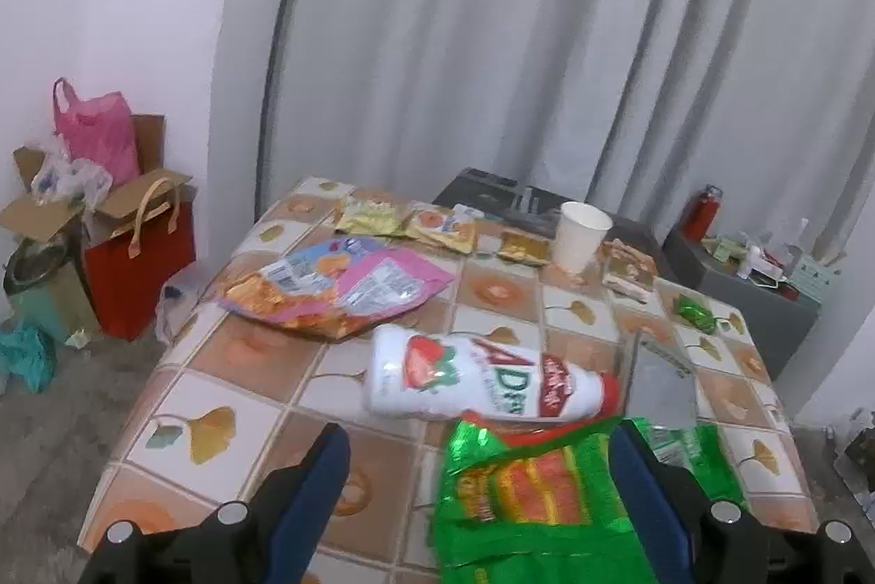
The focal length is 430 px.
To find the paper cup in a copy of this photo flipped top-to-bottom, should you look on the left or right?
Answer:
right
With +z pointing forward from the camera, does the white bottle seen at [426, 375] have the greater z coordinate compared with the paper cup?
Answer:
no
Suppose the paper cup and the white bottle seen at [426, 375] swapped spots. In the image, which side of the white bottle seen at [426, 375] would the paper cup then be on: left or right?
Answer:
left
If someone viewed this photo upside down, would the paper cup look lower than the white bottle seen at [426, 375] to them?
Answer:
yes
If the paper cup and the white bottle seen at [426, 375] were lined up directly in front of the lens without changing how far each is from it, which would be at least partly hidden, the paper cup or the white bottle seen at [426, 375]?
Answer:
the paper cup
